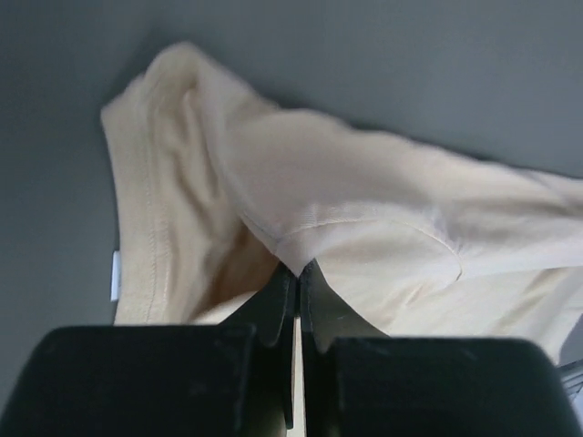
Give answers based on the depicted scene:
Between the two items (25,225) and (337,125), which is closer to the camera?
(25,225)

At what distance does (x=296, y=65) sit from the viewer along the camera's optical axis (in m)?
0.18

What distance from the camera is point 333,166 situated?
0.685 feet

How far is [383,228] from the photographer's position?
0.23 m

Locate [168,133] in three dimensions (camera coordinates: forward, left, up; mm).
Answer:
(169, 60, 41)

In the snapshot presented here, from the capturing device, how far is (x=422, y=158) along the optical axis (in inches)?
9.46

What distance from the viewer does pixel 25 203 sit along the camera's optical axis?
0.15 m

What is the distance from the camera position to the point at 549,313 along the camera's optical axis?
0.44 metres

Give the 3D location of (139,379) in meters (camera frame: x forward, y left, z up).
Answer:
(0.031, 0.014, -0.014)

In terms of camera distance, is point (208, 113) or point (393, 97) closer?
point (208, 113)

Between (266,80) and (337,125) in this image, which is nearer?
(266,80)

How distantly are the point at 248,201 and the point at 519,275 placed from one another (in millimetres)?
318

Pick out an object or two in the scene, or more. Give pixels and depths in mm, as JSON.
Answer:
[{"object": "cloth", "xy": [365, 209], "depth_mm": 219}]

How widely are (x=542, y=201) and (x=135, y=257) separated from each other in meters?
0.33

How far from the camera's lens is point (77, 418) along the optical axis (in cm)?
3.0

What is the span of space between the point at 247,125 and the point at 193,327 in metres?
0.16

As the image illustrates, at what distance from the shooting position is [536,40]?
0.24 metres
